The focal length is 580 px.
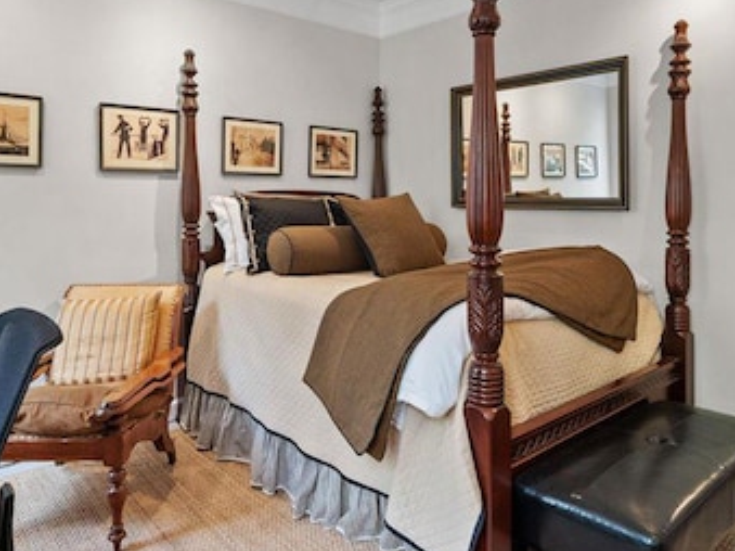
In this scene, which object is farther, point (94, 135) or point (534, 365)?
point (94, 135)

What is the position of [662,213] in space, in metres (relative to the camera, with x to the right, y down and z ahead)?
(1.52, -0.33, 2.92)

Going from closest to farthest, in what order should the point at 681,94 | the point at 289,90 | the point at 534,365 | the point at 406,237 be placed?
the point at 534,365, the point at 681,94, the point at 406,237, the point at 289,90

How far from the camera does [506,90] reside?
3.46m

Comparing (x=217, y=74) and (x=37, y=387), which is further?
(x=217, y=74)

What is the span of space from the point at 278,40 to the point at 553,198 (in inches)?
80.7

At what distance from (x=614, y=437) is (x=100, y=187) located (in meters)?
2.73

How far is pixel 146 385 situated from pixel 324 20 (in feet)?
8.96

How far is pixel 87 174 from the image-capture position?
306 cm

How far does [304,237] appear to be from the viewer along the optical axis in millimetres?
3055

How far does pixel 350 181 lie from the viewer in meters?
4.23

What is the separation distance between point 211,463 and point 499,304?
6.23 ft

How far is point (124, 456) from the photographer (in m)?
2.34

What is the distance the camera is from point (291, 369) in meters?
2.59

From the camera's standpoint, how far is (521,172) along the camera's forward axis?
347cm

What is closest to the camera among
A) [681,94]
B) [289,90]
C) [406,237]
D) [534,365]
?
[534,365]

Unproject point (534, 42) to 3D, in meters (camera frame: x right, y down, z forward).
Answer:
(1.01, -1.41, 3.31)

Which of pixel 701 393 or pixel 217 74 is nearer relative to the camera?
pixel 701 393

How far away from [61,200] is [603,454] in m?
2.75

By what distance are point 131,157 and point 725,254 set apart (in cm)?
309

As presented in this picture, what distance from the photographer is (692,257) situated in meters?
2.81

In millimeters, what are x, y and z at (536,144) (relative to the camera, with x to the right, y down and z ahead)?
(1021, -800, 3385)

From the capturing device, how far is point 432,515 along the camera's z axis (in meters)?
1.91
